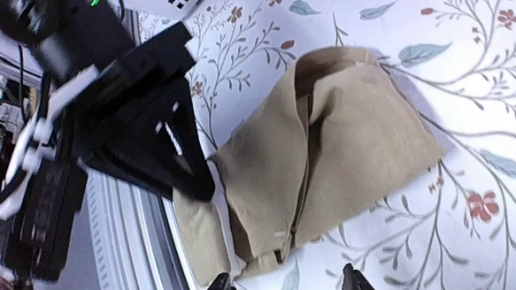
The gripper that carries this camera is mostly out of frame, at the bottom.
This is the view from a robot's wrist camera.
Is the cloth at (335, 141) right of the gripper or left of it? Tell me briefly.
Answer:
The answer is right.
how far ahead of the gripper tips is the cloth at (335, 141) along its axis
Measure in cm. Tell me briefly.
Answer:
7.7 cm from the fingertips.
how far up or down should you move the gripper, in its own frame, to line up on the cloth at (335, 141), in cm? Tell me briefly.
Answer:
Around 1.5 cm up, I think.
